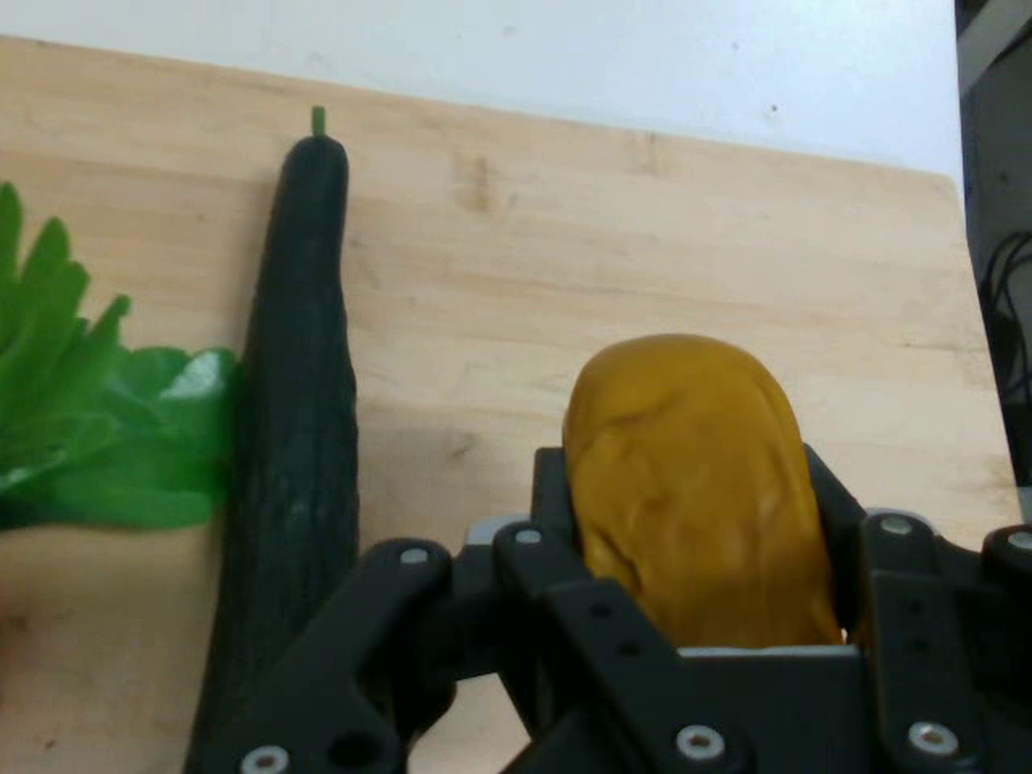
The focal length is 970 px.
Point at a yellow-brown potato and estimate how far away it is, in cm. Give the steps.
Pixel: (686, 460)
Endpoints: (577, 523), (807, 476)
Size in pixels = √((807 − 577)² + (523 − 476)²) = 235 px
Actual size ≈ 3.9 cm
Depth = focal length × actual size / size in pixels = 970 × 3.9 / 235 = 16.1 cm
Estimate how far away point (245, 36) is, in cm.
36.7
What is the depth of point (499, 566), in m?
0.142
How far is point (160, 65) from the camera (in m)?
0.336
